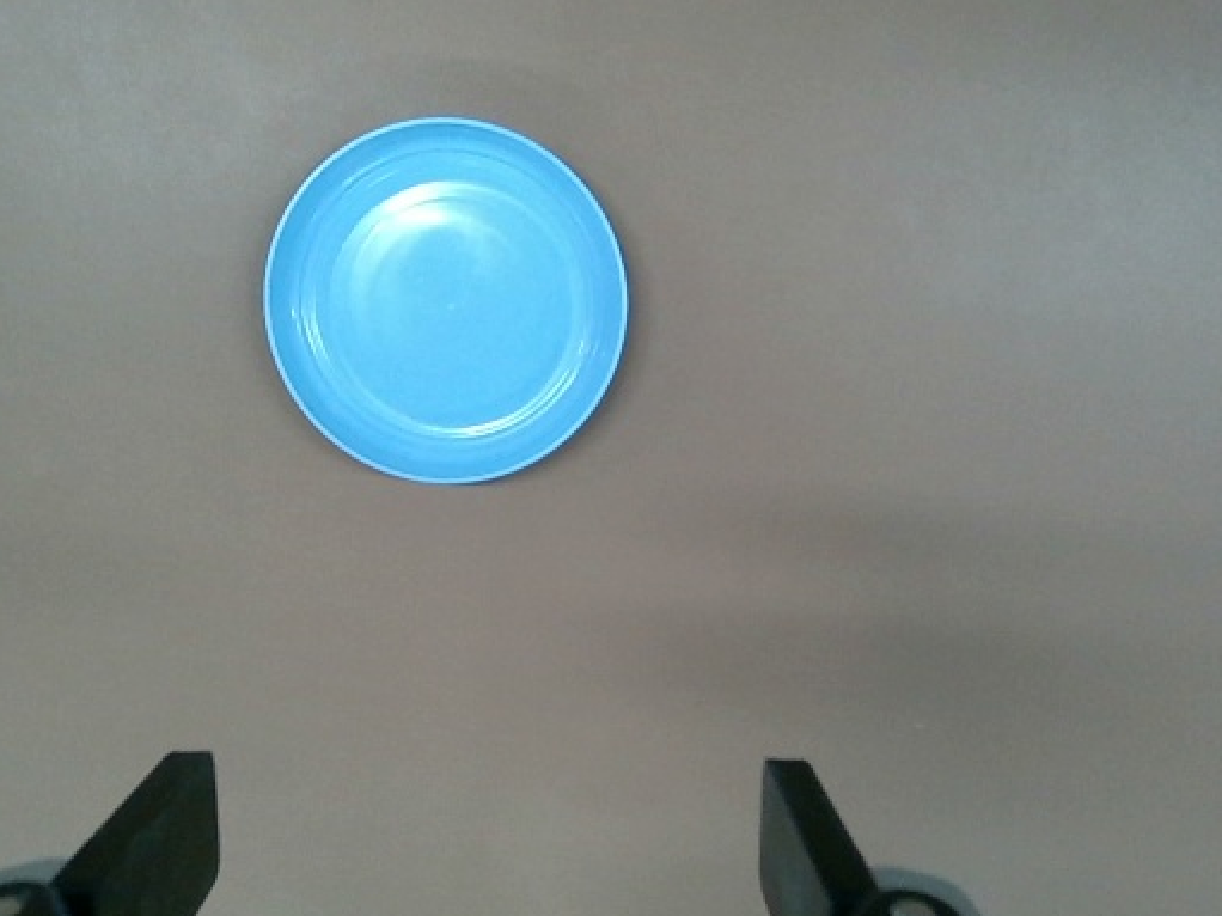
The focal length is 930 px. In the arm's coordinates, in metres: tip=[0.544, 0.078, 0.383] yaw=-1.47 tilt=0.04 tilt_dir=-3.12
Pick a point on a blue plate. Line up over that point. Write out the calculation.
Blue plate: pixel (443, 269)
Going straight down, the gripper lands at: (535, 442)
Offset right in the image ≈ -0.050 m
Offset up in the image ≈ 0.098 m
Image right, in the arm's axes = (cos(yaw), sin(yaw)) = (cos(-1.47), sin(-1.47)) = (0.101, -0.995)
Image up, in the arm's axes = (-sin(yaw), cos(yaw)) = (0.995, 0.101)
Move = offset right × image right + offset up × image up = -0.050 × (0.101, -0.995) + 0.098 × (0.995, 0.101) = (0.092, 0.060) m
New position = tip + move = (0.544, 0.078) + (0.092, 0.060) = (0.636, 0.138) m
Length of the move = √(0.092² + 0.060²) = 0.110 m
Lined up before the move (within 0.02 m)? 0.110 ≥ 0.02, so no
